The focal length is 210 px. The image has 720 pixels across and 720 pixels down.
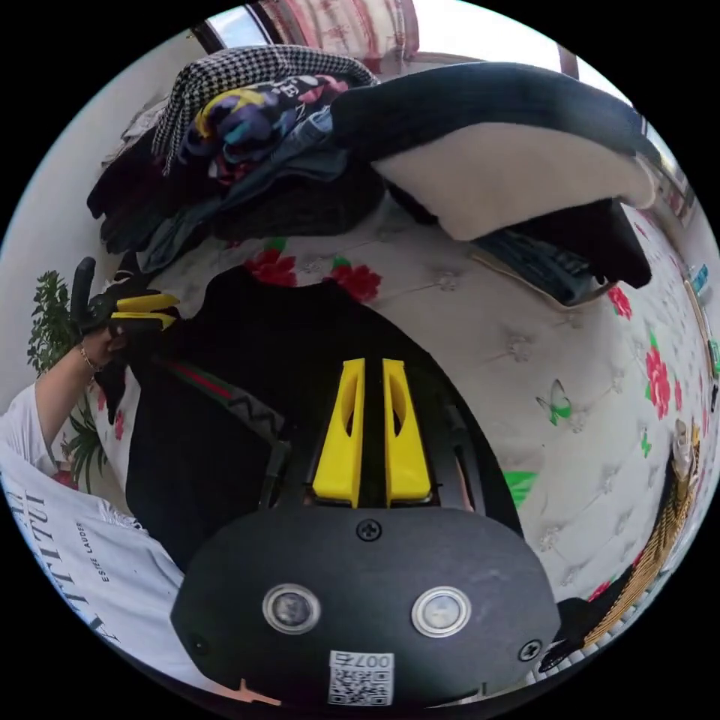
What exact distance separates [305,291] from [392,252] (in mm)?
154

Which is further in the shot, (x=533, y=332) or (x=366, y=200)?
(x=366, y=200)

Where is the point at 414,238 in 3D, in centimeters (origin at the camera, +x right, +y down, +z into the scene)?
(9.7, -21.7, 31.4)

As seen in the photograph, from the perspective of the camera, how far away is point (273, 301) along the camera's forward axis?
0.317 meters

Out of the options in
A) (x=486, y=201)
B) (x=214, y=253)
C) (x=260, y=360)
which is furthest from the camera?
(x=214, y=253)

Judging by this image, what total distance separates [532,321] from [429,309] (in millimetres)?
156

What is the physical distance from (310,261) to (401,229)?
0.172 m

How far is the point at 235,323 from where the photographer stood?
1.045 ft

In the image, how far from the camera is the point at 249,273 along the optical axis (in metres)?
0.352

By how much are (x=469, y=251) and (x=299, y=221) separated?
1.022 ft

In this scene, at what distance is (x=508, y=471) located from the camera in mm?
190

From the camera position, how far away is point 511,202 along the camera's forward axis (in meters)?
0.167

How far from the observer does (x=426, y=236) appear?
1.022 ft

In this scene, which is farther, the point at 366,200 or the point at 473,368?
the point at 366,200

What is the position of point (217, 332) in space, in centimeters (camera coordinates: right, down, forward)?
(-24.4, -5.8, 32.0)

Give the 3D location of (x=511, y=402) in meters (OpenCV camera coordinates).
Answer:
(0.186, 0.044, 0.214)

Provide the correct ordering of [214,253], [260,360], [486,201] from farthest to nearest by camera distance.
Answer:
[214,253]
[260,360]
[486,201]

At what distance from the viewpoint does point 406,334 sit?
0.265m

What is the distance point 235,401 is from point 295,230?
0.333 m

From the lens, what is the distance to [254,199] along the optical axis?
12.36 inches

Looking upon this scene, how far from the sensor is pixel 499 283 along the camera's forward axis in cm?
26.1

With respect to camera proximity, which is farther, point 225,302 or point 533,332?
point 225,302

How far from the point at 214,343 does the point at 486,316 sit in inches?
16.84
